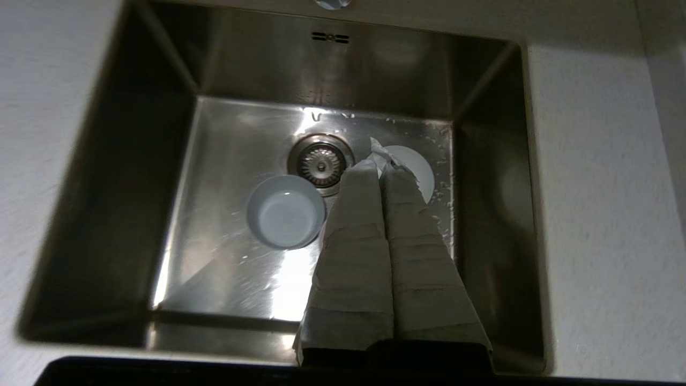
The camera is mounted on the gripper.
The distance between the lens and point (175, 191) is 0.58 m.
The Euclidean distance from point (239, 323) to point (469, 123) measures 0.49 m.
Measured from the camera, point (239, 323) is 0.52 m away.
